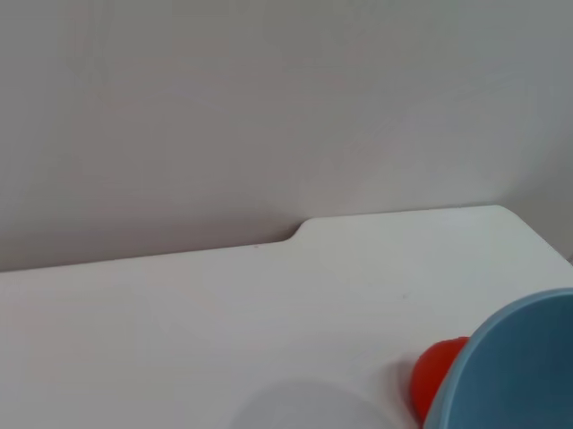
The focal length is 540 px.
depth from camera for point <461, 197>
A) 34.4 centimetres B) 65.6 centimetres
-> B
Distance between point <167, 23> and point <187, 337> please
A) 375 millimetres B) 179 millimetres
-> B
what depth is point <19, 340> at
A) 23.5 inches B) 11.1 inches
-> B
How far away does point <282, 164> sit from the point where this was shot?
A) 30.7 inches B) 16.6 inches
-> B
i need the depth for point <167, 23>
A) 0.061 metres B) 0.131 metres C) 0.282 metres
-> C
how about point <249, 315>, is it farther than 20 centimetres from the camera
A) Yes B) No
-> A
